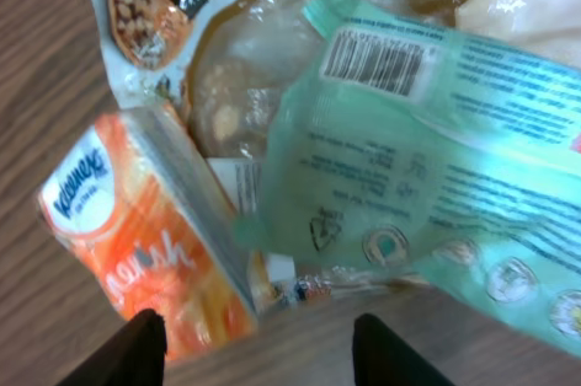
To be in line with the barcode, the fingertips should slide three centimetres to the right.
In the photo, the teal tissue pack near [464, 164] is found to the right of the gripper.
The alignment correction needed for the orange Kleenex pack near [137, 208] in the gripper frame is four centimetres to the left and one centimetre up.
